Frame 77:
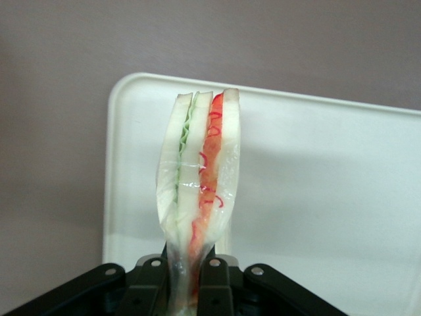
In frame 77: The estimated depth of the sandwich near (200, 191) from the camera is 13.8cm.
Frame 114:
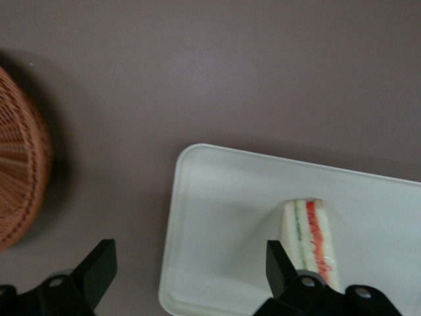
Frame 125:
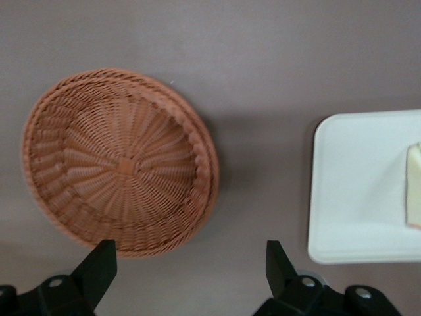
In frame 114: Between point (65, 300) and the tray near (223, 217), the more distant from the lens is the tray near (223, 217).
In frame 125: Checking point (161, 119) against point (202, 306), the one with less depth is point (161, 119).
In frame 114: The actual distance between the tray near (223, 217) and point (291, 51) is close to 22.8cm.
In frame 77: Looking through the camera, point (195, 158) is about 14.7cm away.
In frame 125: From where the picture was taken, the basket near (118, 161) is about 41.0cm away.
